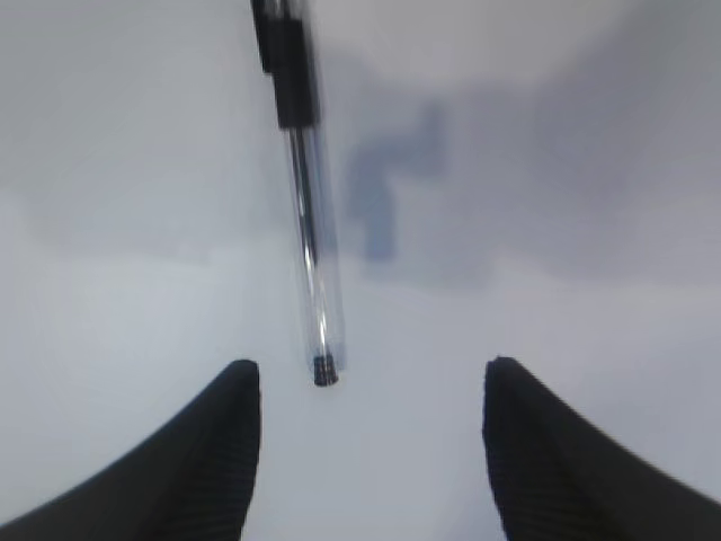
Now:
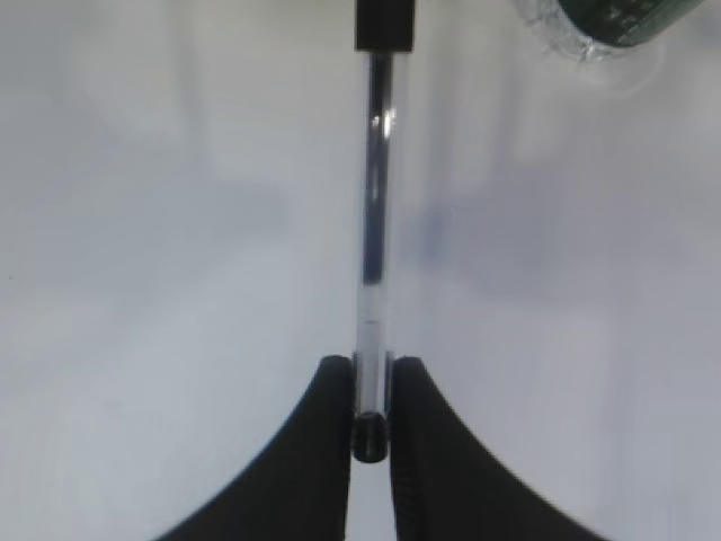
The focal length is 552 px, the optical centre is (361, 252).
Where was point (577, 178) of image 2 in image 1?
[668, 68]
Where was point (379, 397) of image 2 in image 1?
moved
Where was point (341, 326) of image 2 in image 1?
[269, 277]
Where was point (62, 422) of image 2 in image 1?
out of view
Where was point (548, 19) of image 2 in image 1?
out of view
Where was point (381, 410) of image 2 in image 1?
moved
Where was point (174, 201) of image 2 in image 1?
[5, 68]
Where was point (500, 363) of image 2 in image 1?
[496, 342]
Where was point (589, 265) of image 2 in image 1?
[657, 212]
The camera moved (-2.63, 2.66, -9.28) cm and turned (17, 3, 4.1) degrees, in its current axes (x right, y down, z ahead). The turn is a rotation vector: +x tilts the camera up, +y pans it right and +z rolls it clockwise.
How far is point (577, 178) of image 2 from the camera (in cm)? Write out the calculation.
Same point in image 1: (668, 68)
Lens distortion: small
Without the rotation = (668, 68) rotated by (-17, -3, -4.1) degrees = (608, 222)
Parallax in y = 222 - 178 = 44 px
Pixels from centre = 222 - 252 = -30 px
Depth = (focal length * move down - pixels from centre * move ahead) / parallax = (552 * 2.66 - (-30) * (-9.28)) / 44 = (1468.32 - 278.4) / 44 = 1189.92 / 44 = 27.0 cm
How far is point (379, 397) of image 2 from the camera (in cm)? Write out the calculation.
Same point in image 1: it moved, so can't triangulate
Depth by eye: about 12.1 cm
